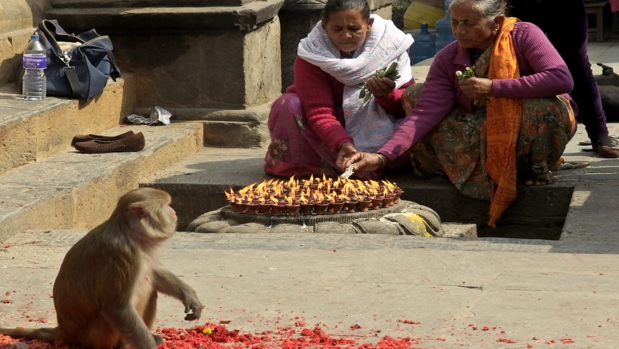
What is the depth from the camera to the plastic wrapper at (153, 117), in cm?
1371.1
